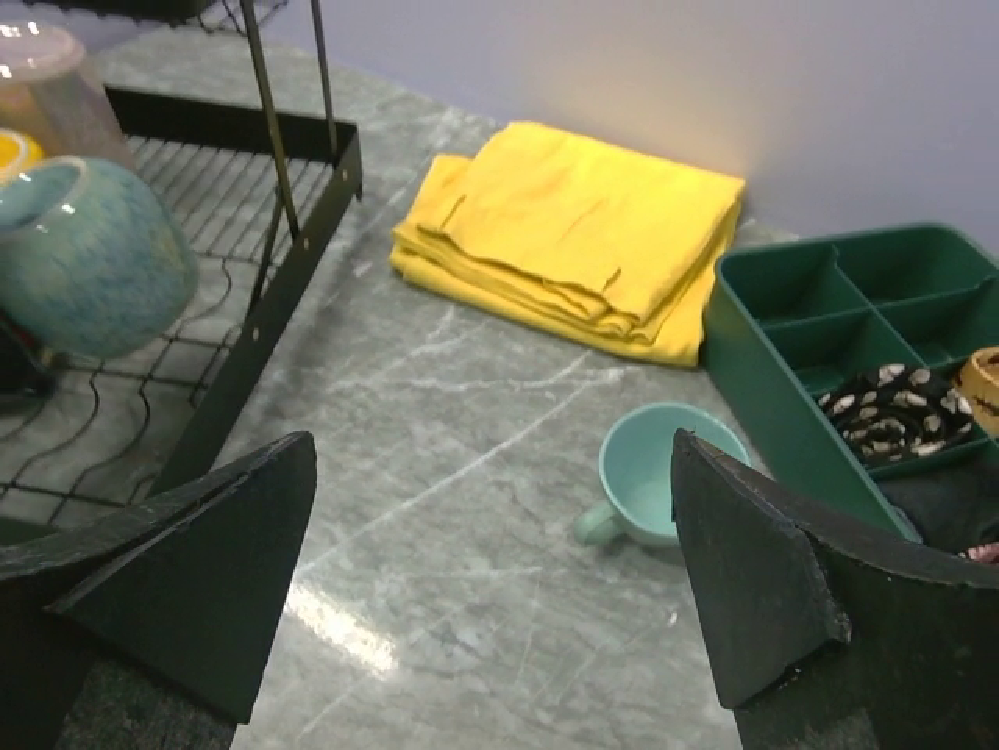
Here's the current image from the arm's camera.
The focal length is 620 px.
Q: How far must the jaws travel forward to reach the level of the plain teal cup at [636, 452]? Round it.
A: Along the gripper's pointing direction, the plain teal cup at [636, 452] lies ahead of the fingertips by 13 cm.
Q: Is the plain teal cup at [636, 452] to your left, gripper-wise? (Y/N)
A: N.
